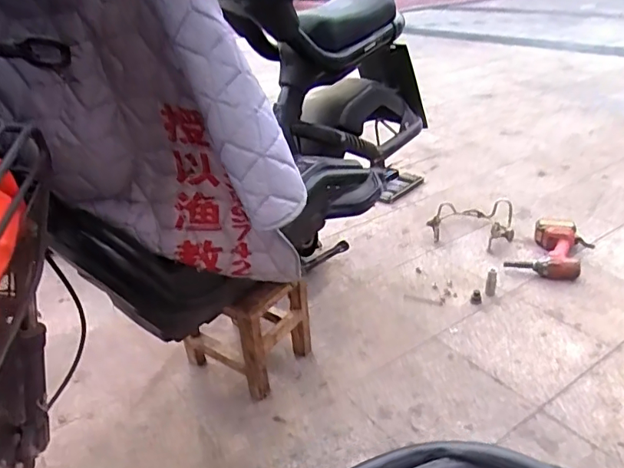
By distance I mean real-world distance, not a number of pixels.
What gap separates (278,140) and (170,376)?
81.7 centimetres

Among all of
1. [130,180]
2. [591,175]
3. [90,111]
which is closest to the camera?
[90,111]

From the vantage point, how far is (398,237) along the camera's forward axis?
1.82 m

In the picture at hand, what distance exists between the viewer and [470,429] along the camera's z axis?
106.8 cm

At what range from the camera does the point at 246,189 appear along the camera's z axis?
67.2 cm

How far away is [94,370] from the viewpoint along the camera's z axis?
50.55 inches

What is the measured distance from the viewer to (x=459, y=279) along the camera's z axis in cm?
151.9

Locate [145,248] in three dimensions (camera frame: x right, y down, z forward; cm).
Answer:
(-27.6, 2.4, 84.5)

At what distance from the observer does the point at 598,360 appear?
120.2 cm

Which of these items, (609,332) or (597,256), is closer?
(609,332)

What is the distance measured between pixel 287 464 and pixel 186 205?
0.56 m

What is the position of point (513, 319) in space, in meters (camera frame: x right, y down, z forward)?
(0.538, 0.228, 1.358)

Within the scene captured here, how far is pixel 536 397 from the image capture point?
1122 millimetres

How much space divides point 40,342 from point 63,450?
443 mm

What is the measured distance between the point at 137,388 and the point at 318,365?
0.44 m

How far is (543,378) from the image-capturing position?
116.3 cm

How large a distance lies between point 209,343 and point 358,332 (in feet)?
1.27

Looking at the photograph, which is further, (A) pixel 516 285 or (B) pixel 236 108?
(A) pixel 516 285

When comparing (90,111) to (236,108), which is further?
(90,111)

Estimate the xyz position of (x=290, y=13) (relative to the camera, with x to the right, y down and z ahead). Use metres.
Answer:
(-0.045, -0.460, 1.063)

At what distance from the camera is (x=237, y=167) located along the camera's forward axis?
0.67 metres

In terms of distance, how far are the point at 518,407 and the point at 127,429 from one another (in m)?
0.86

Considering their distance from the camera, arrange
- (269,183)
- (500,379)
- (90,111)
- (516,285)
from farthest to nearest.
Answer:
(516,285)
(500,379)
(90,111)
(269,183)
